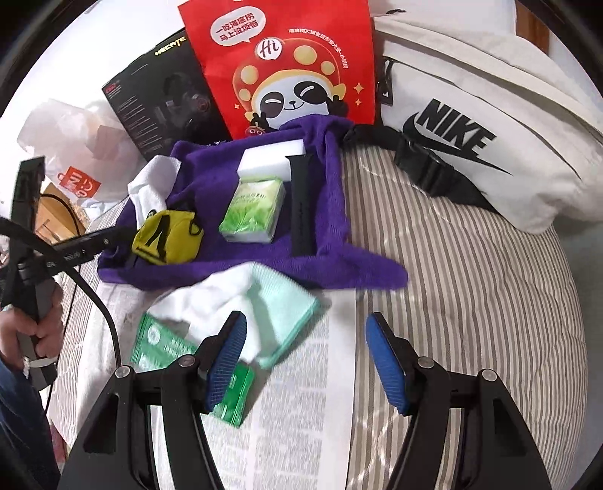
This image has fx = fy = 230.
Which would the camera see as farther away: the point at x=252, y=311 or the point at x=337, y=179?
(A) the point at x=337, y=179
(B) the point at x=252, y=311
(A)
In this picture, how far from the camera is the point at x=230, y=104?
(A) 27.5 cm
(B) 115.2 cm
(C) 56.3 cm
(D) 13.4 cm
(A)
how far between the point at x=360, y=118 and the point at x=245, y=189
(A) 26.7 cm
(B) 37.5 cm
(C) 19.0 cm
(C)
